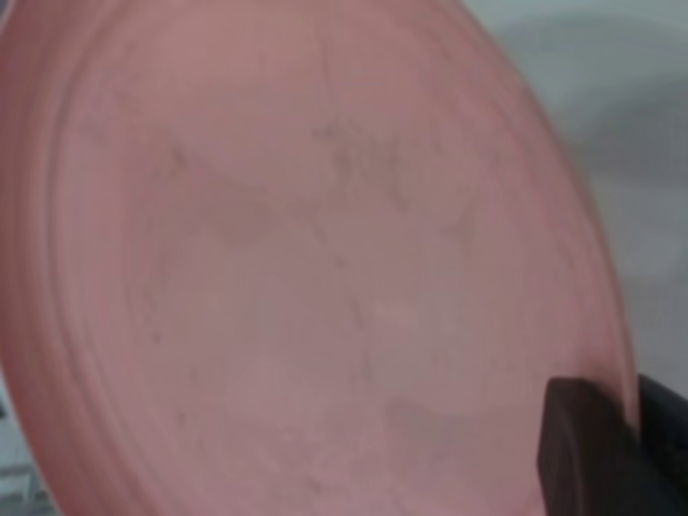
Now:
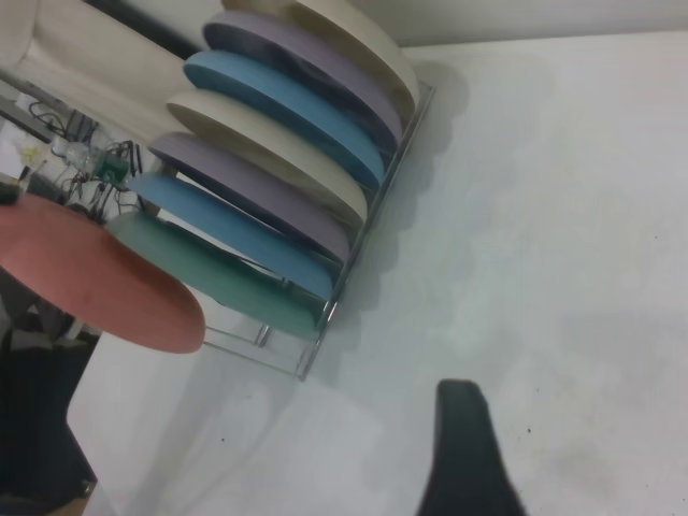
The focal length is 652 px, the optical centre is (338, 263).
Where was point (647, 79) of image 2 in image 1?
out of view
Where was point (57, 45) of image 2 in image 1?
out of view
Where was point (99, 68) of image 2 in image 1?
out of view
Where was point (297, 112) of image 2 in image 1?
out of view
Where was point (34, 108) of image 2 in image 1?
out of view
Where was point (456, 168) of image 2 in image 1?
out of view
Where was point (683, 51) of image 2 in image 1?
out of view
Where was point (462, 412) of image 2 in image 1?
on the gripper
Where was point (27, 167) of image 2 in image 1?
out of view
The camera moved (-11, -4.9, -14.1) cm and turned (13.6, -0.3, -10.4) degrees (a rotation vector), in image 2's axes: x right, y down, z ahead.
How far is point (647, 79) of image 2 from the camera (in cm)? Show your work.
Same point in image 1: out of view, so can't triangulate
Depth by eye ≈ 44.4 cm
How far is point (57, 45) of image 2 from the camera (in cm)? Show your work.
Same point in image 1: out of view, so can't triangulate
Depth by eye ≈ 88.7 cm
